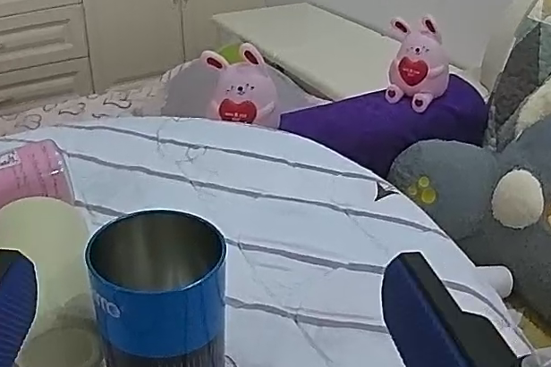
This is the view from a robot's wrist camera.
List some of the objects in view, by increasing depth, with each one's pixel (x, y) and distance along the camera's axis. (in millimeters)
pink bunny plush toy: [245, 91]; 821 mm
purple bolster: [369, 130]; 900 mm
pink bunny plush toy: [419, 70]; 934 mm

